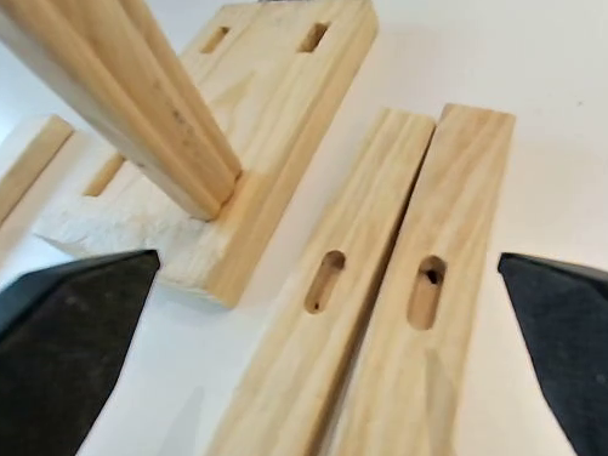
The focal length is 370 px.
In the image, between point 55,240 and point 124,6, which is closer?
point 124,6

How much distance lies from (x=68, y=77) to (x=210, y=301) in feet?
0.378

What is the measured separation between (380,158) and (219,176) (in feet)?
0.265

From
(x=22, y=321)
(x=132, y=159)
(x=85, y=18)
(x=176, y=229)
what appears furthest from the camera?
(x=176, y=229)

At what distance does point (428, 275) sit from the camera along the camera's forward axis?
149 millimetres

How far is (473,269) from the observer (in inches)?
5.60

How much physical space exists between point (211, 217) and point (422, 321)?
112 millimetres

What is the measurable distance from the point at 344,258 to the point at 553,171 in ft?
0.369

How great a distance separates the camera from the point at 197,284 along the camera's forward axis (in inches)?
6.70

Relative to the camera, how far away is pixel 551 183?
0.174 m

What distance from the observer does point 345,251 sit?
163 millimetres

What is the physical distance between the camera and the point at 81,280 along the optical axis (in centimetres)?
7.0

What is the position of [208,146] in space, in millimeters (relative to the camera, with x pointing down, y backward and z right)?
(-37, -170, -43)

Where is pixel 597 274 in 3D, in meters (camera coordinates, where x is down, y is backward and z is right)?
(0.009, -0.067, 0.055)

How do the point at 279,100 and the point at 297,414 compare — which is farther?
the point at 279,100

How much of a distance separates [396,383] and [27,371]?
0.105 meters

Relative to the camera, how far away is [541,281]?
7.7 cm

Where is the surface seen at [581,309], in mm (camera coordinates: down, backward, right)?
(15, -65, 51)

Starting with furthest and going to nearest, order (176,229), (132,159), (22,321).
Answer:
(176,229) > (132,159) > (22,321)

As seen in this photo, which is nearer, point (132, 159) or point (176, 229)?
point (132, 159)

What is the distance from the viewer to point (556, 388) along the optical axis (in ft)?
0.236

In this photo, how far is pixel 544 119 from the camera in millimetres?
197

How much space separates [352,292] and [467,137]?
97 mm
